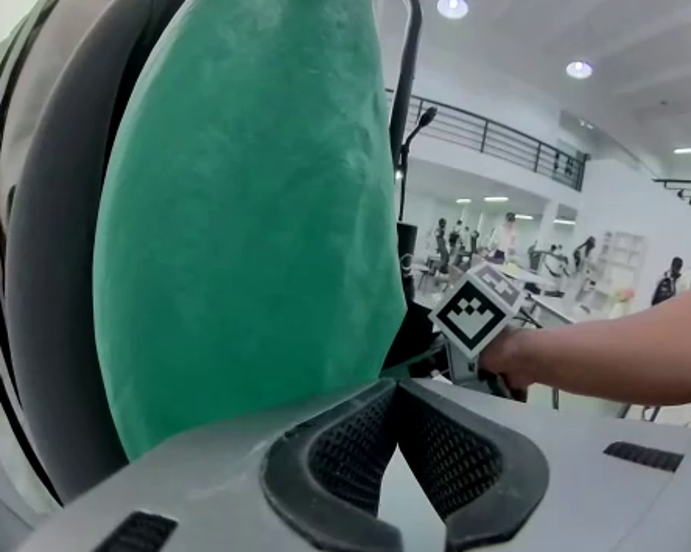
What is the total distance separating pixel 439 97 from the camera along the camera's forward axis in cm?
377.2

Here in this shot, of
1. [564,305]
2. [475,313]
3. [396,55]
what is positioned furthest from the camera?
[396,55]

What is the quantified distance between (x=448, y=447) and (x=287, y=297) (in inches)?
3.05

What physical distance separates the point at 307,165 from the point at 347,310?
5.8cm

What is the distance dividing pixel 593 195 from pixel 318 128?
693.1 centimetres

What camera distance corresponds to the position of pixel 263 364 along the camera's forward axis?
86 mm

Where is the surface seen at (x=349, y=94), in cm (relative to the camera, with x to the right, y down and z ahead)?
(-0.1, -7.2, 7.9)

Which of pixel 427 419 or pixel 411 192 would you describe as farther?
pixel 411 192

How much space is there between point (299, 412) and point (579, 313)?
2239 mm

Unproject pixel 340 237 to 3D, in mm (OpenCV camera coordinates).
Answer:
(-2, -15, 88)

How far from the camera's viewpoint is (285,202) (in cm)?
7.7

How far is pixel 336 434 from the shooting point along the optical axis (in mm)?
71

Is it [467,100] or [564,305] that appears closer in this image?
[564,305]

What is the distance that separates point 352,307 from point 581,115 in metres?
7.547

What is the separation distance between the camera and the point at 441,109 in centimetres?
390.3

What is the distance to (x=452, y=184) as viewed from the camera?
4.385m

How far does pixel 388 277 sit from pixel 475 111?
5.711 meters

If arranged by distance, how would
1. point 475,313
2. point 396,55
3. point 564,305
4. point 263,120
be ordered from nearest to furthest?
1. point 263,120
2. point 475,313
3. point 564,305
4. point 396,55

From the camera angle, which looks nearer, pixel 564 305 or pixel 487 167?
pixel 564 305

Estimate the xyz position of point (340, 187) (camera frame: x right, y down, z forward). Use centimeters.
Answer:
(-0.3, -3.3, 8.4)

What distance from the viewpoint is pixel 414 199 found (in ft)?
15.168

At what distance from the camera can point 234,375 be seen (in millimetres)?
83

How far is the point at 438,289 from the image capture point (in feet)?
11.971
